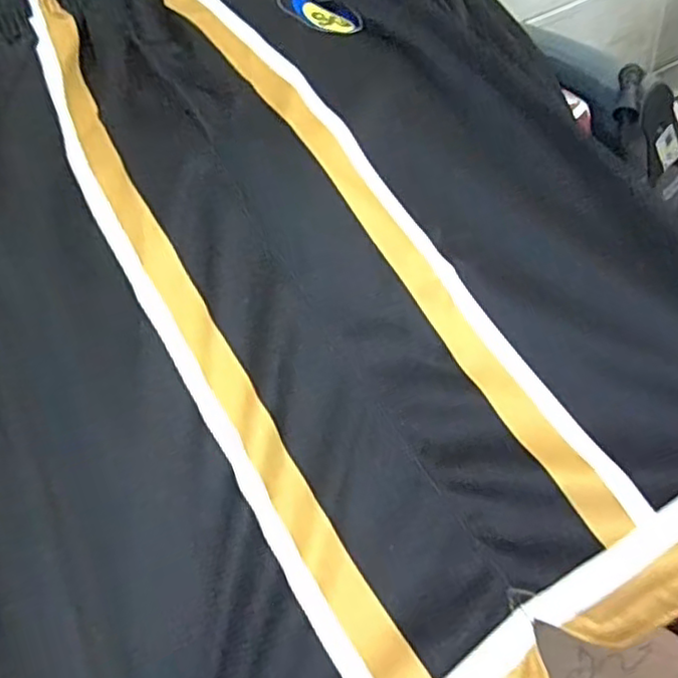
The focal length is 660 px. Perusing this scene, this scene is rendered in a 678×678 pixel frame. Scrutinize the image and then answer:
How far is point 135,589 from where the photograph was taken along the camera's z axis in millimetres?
273

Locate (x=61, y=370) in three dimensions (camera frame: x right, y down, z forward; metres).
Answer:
(-0.115, 0.013, 0.312)

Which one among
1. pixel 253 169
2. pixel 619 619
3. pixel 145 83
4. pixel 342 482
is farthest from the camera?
pixel 145 83

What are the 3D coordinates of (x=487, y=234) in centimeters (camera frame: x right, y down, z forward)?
(7.4, -5.1, 31.4)

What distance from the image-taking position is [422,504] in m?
0.27

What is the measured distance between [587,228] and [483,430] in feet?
0.37

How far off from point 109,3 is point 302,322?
260mm

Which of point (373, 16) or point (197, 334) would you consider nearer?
point (197, 334)

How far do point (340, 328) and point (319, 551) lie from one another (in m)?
0.09

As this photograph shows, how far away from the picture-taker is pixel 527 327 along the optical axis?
0.29m

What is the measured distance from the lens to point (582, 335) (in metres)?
0.28

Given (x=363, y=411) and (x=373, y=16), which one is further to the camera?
(x=373, y=16)

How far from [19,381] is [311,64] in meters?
0.21

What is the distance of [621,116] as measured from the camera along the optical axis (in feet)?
1.23

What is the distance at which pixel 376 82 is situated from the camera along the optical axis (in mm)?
354

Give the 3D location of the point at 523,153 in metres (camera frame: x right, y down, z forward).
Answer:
(0.097, -0.096, 0.329)

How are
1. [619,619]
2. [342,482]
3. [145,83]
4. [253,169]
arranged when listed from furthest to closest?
[145,83] > [253,169] > [342,482] > [619,619]

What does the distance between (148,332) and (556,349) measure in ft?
0.59

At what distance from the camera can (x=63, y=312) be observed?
0.32m

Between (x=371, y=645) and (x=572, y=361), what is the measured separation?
140 mm

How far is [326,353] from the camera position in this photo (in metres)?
0.29

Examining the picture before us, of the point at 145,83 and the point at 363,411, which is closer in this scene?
the point at 363,411

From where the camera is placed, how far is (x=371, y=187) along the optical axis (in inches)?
12.57
